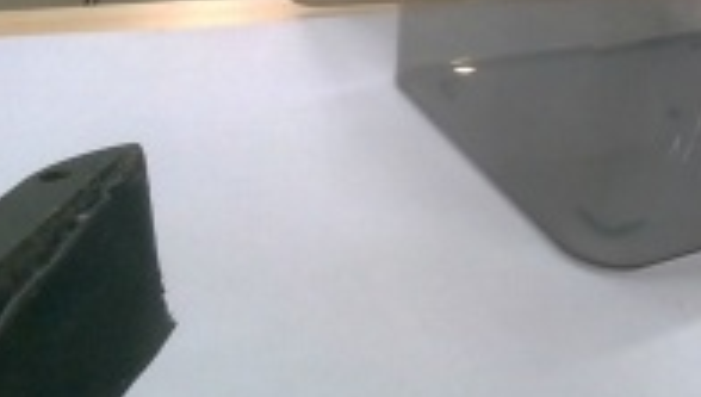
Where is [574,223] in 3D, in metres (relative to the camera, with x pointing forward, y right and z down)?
(0.244, 0.072, 0.008)

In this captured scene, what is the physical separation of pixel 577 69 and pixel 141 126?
0.170m

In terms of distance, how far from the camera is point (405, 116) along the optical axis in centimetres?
32.5

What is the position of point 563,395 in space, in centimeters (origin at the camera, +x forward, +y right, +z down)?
(20.2, 5.6, 5.1)

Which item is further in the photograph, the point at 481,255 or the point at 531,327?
the point at 481,255

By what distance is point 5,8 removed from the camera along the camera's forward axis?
1.399 metres

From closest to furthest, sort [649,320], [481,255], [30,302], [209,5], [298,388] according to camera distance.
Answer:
[30,302] → [298,388] → [649,320] → [481,255] → [209,5]

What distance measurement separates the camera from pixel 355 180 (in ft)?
0.932

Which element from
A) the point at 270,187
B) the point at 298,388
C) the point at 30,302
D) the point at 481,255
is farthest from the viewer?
the point at 270,187

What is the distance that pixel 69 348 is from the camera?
0.076 metres

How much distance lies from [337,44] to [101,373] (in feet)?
1.040

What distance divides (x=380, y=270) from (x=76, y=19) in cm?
30.1

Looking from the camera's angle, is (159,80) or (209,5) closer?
(159,80)

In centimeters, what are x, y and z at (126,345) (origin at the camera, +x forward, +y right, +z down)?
(8.6, -2.3, 1.5)

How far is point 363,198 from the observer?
27.4 cm

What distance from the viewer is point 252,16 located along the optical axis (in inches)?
18.28

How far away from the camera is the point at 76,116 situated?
0.314 meters

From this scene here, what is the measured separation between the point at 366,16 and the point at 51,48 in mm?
157

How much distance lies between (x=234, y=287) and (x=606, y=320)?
0.358ft

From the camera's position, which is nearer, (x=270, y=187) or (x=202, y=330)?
(x=202, y=330)

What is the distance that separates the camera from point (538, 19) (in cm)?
23.9

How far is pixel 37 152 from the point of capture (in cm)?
29.2

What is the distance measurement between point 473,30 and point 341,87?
8.5 cm
